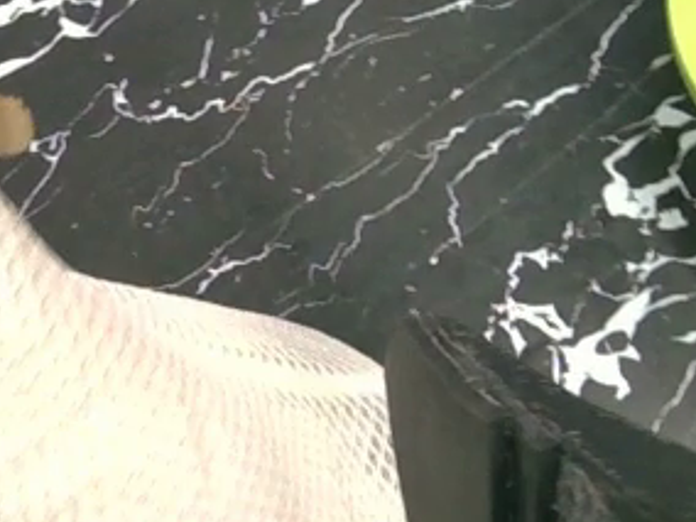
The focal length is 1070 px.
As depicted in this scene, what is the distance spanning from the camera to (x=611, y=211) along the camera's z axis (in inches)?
13.20

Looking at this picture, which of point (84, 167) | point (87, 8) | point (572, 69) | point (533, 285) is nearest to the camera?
point (533, 285)

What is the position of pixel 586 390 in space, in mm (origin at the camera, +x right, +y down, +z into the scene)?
(66, 37, 319)

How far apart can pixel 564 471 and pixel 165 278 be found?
0.922 feet

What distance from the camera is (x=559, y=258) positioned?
33.3cm

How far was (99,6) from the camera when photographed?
0.412 m

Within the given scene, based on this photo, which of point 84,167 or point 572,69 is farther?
point 84,167

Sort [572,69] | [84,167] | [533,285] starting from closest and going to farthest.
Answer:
1. [533,285]
2. [572,69]
3. [84,167]

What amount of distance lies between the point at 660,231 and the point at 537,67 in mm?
68

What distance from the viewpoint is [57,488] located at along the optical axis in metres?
0.168

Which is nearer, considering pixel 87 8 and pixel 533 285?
pixel 533 285

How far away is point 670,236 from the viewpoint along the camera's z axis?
329mm

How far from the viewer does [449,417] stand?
12.5cm

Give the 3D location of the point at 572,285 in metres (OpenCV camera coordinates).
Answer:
(0.065, 0.007, 0.330)

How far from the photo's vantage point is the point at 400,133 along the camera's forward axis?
360 mm

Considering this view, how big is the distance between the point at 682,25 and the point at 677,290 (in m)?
0.089

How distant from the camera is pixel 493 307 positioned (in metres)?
0.333

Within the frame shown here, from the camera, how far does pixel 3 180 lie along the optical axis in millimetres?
394

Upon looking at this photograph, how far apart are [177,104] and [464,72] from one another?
0.104 metres

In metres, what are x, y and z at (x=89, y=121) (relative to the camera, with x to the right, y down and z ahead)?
(-0.099, -0.053, 0.394)

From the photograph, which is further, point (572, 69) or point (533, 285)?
point (572, 69)

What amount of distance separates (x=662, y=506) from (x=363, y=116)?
0.955 ft

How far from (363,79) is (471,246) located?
7.3 cm
